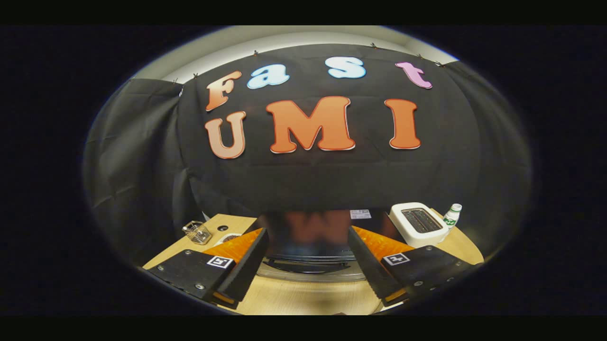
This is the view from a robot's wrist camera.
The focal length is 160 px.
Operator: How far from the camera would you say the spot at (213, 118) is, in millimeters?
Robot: 804 mm
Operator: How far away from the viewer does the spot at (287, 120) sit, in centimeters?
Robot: 71.9 cm
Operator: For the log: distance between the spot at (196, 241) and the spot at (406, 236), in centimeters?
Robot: 85.2 cm
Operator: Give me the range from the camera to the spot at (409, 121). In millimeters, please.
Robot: 615 mm
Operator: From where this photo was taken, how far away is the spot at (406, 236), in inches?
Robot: 13.1 in
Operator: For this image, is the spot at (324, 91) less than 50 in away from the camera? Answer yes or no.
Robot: yes
